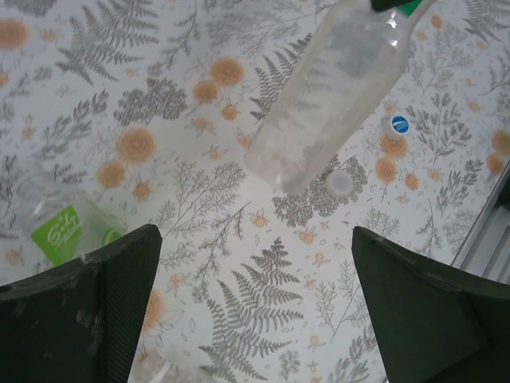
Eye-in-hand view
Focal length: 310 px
Question: With axes x right, y down, z forward, give the vector in m that goes from the camera to the bottle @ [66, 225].
Answer: -0.158, 0.028, 0.264

